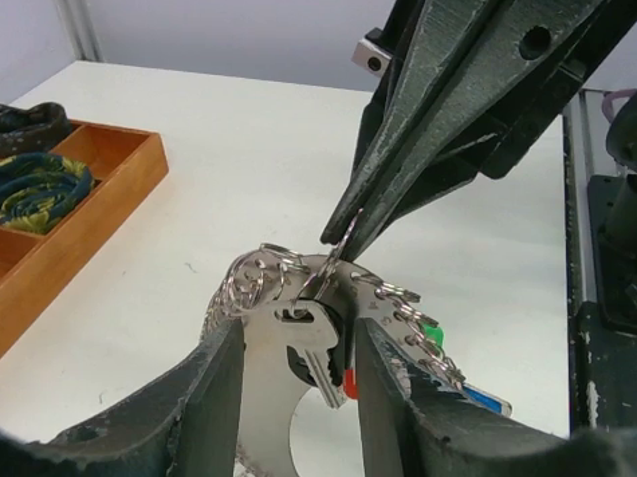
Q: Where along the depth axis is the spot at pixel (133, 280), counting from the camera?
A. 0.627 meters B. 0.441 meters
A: B. 0.441 meters
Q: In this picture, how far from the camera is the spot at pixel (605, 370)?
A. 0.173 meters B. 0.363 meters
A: B. 0.363 meters
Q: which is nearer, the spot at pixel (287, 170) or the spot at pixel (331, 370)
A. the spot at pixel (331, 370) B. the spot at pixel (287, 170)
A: A. the spot at pixel (331, 370)
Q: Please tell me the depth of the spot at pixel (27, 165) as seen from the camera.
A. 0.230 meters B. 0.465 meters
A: B. 0.465 meters
